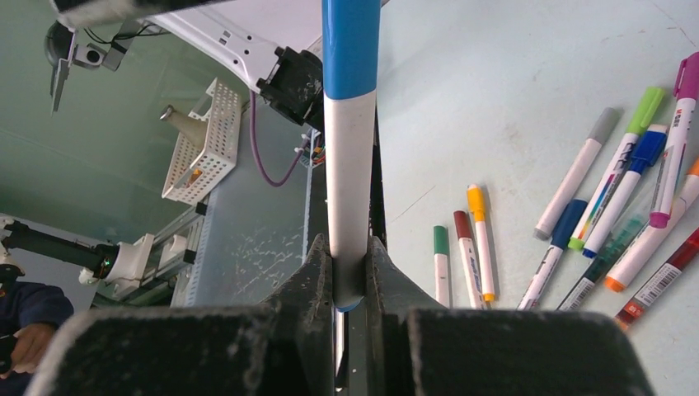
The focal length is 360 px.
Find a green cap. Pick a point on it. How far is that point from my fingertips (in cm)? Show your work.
Where the fingertips would meet: at (350, 241), depth: about 14.9 cm
Green cap: at (654, 94), depth: about 26.8 cm
Forward = object depth - fingertip depth = 26.8 - 14.9 = 11.9 cm
Right of the fingertips: about 23.1 cm
Down from the fingertips: about -9.7 cm
Total distance = sqrt(forward^2 + right^2 + down^2) = sqrt(11.9^2 + 23.1^2 + (-9.7)^2) = 27.7 cm
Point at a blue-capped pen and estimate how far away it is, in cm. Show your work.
Position in the image: (651, 144)
Edge pixels: (582, 254), (664, 125)
Size in pixels = sqrt((664 - 582)^2 + (254 - 125)^2) = 153 px
True size: about 11.0 cm
Depth = focal length * true size / size in pixels = 360 * 11.0 / 153 = 25.9 cm
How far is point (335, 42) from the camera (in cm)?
7.1
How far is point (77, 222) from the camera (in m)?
1.746
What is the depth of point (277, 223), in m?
0.598
